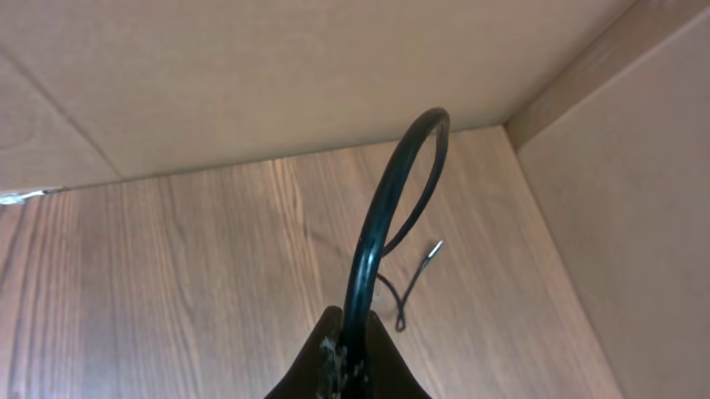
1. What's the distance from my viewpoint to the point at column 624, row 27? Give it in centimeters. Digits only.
43.0
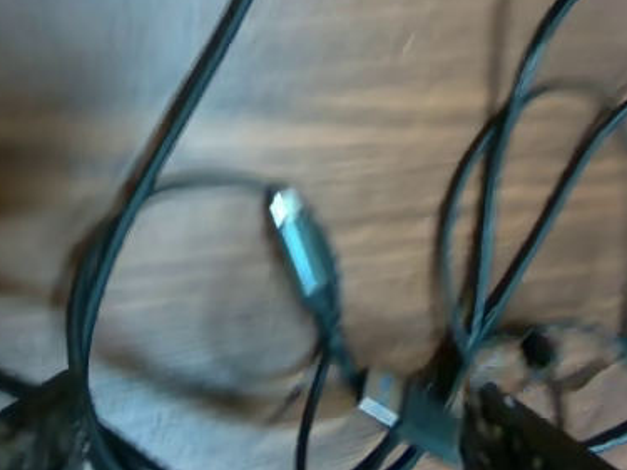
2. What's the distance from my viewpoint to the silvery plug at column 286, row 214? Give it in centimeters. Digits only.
15.2
